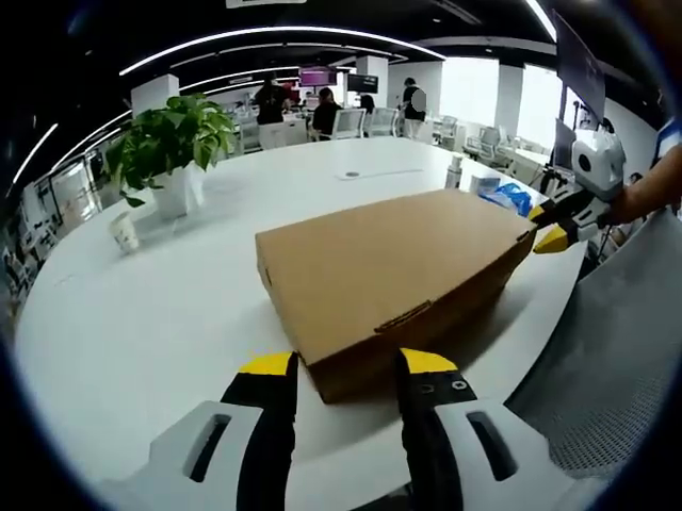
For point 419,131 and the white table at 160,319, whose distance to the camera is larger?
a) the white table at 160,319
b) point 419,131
b
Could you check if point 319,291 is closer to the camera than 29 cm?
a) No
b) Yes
b
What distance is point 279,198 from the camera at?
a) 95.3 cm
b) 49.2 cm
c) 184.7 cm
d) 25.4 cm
b
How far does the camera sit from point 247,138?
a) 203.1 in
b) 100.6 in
b
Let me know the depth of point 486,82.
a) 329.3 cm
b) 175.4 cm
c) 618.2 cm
a
